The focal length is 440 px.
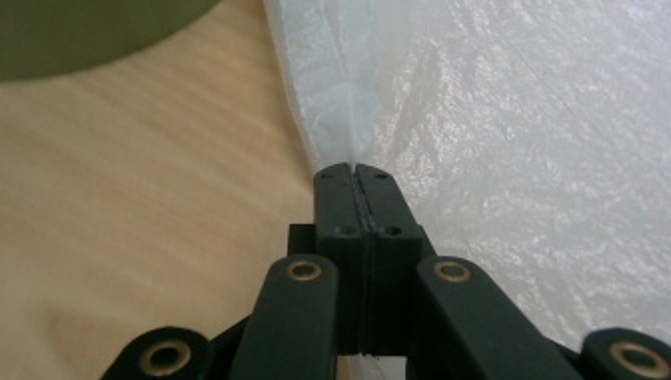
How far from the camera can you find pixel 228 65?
5.56 inches

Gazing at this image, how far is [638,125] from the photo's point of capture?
14.5 cm

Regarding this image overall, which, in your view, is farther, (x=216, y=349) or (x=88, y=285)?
(x=88, y=285)

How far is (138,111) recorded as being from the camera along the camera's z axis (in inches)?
5.18

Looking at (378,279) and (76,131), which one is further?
(76,131)

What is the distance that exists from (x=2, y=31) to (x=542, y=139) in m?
0.16

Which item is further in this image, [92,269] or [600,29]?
[600,29]

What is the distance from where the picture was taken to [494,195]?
118mm

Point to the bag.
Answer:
[540,117]

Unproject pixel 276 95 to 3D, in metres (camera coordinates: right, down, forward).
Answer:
(-0.018, -0.028, 0.128)

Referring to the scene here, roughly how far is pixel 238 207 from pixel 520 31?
116 mm

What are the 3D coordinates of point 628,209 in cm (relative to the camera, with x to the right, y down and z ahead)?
(8.0, 0.5, 12.3)

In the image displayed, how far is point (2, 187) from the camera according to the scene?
11.7 centimetres

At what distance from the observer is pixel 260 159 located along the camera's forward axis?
125 mm

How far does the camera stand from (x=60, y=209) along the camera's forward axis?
115mm

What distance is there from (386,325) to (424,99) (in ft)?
0.24

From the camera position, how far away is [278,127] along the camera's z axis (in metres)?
0.12

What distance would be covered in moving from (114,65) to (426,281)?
125 millimetres
